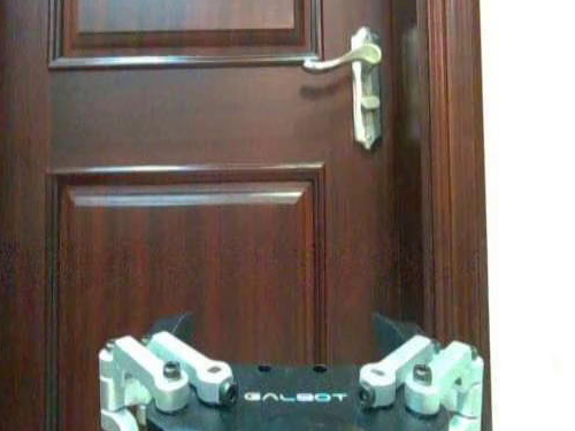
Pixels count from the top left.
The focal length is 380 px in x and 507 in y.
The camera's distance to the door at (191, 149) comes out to 60 centimeters.
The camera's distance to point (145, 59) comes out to 60 centimeters.
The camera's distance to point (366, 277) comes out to 62 centimeters.
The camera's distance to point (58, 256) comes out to 59 centimeters.
